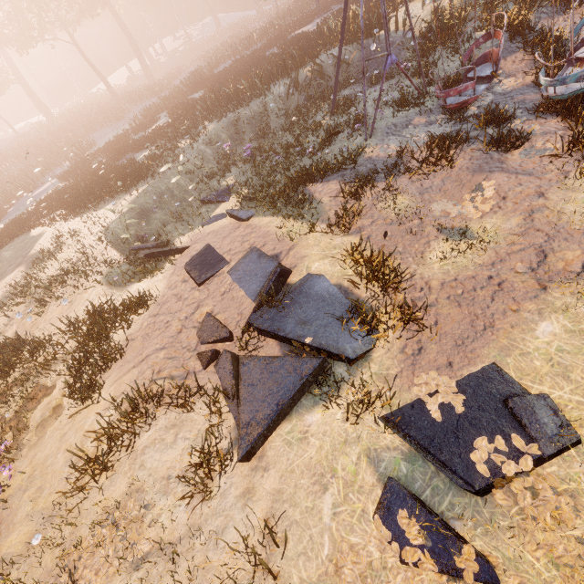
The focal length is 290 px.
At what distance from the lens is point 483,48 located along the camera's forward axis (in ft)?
33.7

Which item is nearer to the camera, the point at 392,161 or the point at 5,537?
the point at 5,537

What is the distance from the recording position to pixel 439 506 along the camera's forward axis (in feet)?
10.8

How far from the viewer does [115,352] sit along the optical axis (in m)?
7.41

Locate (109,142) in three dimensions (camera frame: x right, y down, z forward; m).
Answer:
(-15.92, -12.98, 25.41)

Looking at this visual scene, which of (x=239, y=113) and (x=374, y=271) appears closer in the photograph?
(x=374, y=271)

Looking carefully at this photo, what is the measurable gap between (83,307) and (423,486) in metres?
10.00

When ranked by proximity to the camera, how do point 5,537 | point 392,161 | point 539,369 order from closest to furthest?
point 539,369
point 5,537
point 392,161

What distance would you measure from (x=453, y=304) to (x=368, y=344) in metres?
1.55

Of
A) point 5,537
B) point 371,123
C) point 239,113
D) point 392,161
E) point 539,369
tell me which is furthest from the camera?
point 239,113

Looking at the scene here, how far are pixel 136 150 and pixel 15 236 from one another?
27.2ft

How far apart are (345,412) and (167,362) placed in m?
4.03

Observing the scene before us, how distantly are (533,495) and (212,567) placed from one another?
3.82m

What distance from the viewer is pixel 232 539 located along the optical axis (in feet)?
12.5

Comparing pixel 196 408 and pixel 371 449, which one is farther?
pixel 196 408

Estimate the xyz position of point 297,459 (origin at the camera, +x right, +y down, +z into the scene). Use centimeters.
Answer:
(7, 241, 420)

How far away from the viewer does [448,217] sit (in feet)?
20.9

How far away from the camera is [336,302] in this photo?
5.71 meters

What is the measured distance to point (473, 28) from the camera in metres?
11.8

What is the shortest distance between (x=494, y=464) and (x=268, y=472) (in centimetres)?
287

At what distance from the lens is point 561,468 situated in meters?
3.12

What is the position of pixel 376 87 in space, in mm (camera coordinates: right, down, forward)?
(3645, -8846, 12609)

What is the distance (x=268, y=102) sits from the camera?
14008 millimetres
